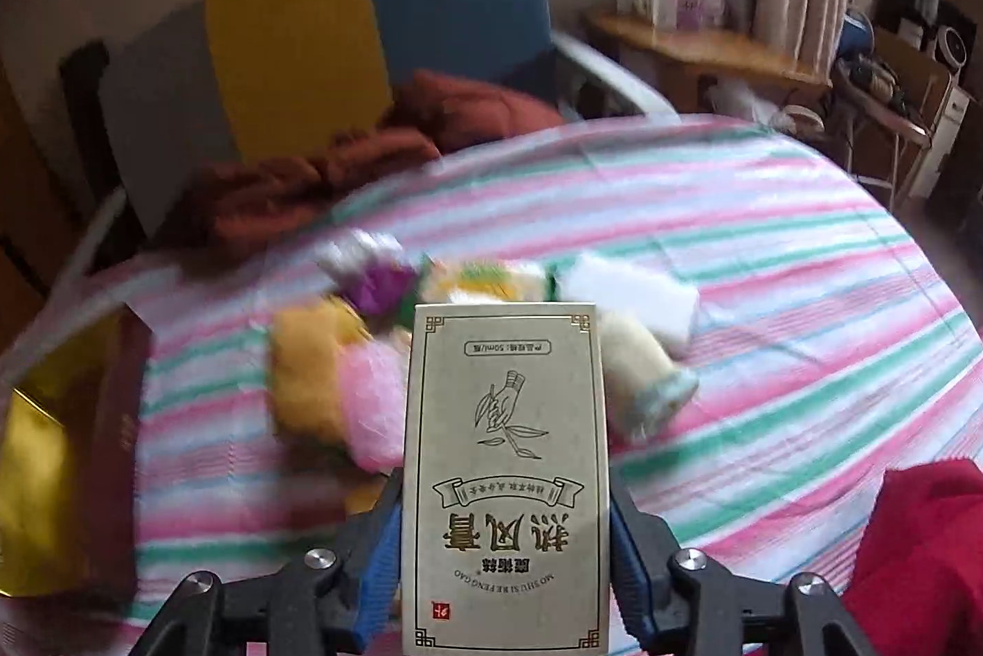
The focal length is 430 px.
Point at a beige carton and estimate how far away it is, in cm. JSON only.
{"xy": [507, 476], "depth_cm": 9.7}
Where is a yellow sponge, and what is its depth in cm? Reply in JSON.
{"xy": [306, 379], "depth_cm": 20.1}
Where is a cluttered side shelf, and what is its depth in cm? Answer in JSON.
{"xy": [707, 53], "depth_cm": 66.8}
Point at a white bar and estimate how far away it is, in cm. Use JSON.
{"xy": [624, 296], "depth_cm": 29.7}
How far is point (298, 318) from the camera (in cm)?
20.4
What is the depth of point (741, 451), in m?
0.24
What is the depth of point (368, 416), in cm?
21.4
